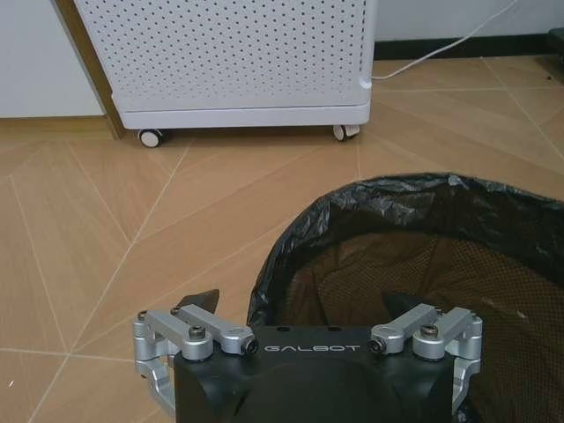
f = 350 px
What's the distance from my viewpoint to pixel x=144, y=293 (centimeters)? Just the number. 52.8
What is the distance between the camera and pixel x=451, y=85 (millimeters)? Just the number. 964
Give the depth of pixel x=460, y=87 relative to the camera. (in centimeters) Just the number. 94.7
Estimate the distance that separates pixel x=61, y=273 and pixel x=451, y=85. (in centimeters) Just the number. 103.6
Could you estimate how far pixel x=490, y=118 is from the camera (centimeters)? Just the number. 81.8
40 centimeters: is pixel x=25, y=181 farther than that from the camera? Yes.
